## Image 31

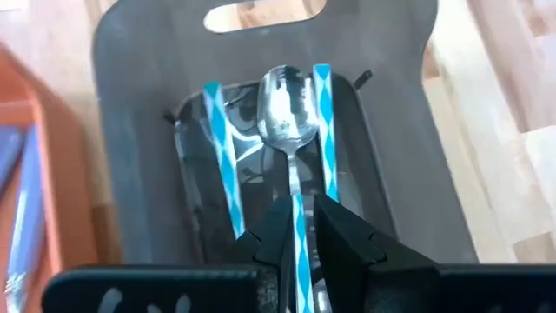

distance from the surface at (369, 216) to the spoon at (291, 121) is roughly 0.08 m
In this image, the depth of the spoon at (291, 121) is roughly 0.15 m.
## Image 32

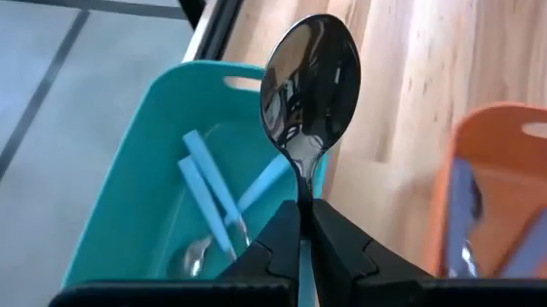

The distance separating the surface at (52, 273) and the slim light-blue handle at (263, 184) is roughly 1.31 m.
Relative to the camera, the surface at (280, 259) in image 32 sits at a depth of 0.06 m.
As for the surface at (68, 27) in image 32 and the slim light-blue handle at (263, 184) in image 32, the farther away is the surface at (68, 27) in image 32.
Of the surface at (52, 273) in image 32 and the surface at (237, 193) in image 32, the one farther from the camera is the surface at (52, 273) in image 32.
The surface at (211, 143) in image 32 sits 0.30 m from the camera.
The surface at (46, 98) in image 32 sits 1.49 m from the camera.
